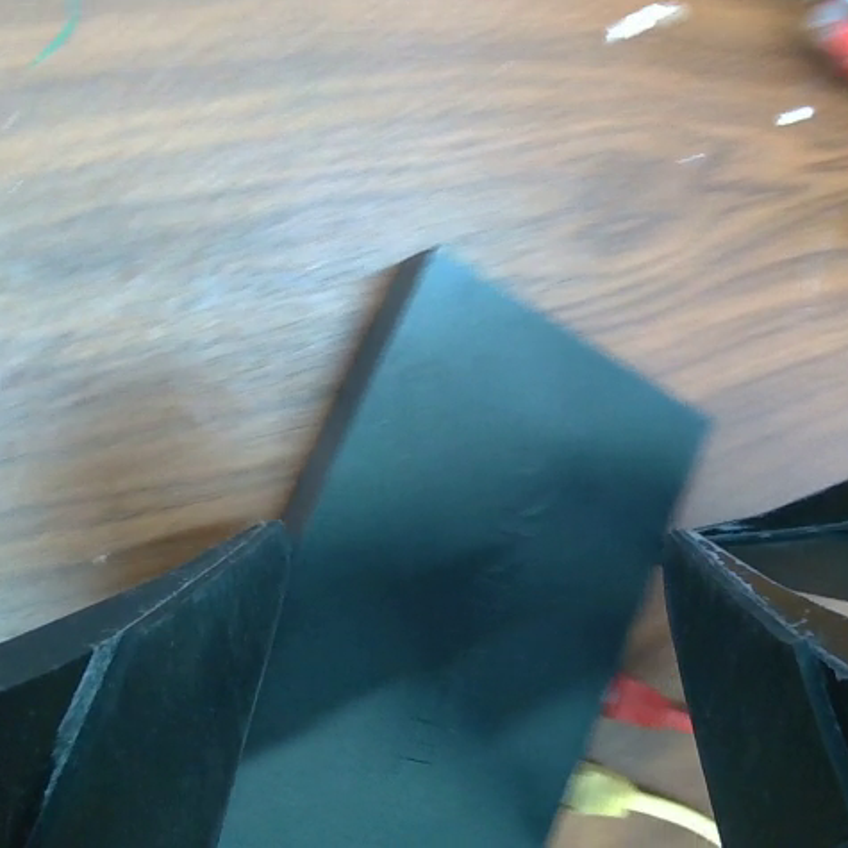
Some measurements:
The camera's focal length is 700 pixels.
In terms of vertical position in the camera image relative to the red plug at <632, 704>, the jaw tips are further up.
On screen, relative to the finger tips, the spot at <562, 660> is lower.
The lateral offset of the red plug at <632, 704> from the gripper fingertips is 4.5 cm right.
